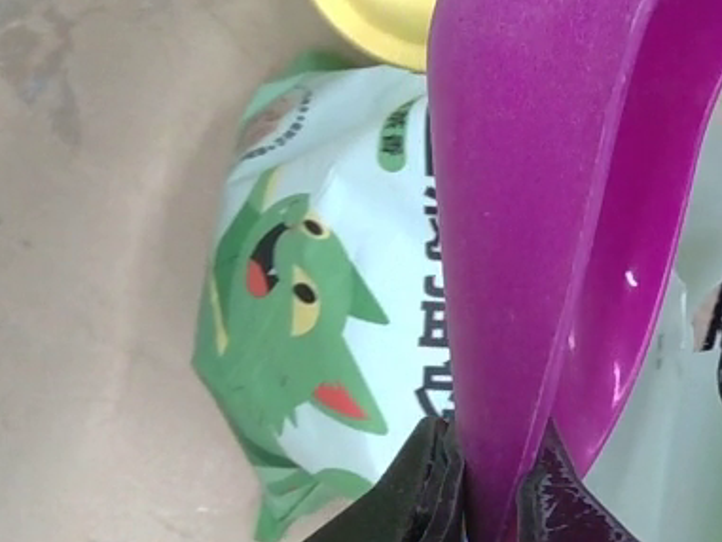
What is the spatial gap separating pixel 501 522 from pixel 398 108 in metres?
0.214

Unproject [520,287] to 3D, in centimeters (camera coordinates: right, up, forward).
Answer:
(2.1, -0.2, 10.5)

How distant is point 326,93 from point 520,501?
0.289m

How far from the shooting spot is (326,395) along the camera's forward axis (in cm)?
30.6

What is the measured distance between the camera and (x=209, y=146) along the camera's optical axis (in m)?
0.453

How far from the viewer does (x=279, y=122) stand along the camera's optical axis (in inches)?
14.47

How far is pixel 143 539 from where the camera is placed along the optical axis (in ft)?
1.437

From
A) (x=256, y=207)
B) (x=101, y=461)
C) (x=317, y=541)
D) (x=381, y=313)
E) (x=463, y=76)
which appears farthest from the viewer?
(x=101, y=461)

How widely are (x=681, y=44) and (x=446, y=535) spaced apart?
9.5 centimetres

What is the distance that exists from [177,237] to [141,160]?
4.3 cm

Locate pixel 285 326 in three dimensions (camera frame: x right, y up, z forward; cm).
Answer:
(-2.7, -2.1, 32.1)

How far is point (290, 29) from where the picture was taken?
46.0cm

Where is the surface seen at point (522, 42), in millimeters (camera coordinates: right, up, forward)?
(21, 29, 103)

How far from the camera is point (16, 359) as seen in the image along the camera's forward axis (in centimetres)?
44.0

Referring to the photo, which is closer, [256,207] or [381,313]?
[381,313]

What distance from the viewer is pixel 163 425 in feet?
1.450

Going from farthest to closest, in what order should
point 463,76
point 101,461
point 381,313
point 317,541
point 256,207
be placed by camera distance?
point 101,461 → point 256,207 → point 381,313 → point 463,76 → point 317,541

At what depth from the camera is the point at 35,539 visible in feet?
1.425

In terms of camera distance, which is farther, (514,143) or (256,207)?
(256,207)

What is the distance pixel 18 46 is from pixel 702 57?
39.1cm

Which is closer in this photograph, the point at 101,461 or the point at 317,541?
the point at 317,541

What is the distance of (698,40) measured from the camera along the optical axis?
0.443 feet

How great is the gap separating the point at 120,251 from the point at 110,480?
11.5 centimetres
